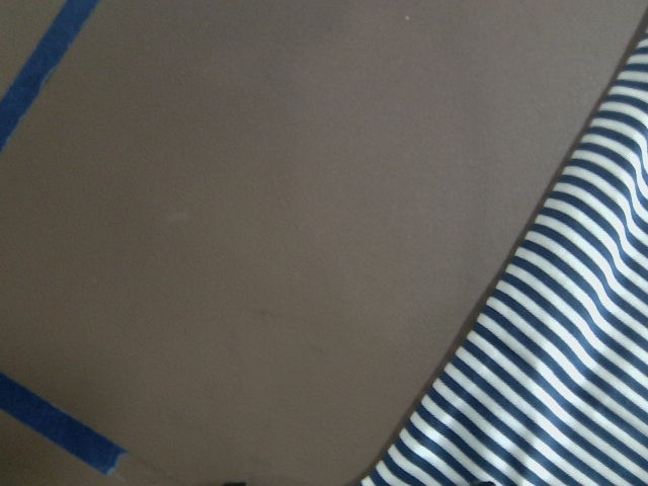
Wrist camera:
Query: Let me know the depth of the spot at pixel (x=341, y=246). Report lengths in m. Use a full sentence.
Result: The spot at pixel (x=341, y=246) has a depth from the camera of 0.155 metres.
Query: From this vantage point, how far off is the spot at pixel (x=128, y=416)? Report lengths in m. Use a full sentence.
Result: The spot at pixel (x=128, y=416) lies at roughly 0.152 metres from the camera.
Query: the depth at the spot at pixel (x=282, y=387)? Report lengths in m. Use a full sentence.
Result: The depth of the spot at pixel (x=282, y=387) is 0.152 metres.
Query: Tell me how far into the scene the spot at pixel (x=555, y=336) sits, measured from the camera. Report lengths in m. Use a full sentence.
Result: The range from the camera to the spot at pixel (x=555, y=336) is 0.150 metres.
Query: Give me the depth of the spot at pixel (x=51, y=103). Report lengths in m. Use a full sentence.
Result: The camera depth at the spot at pixel (x=51, y=103) is 0.159 metres.
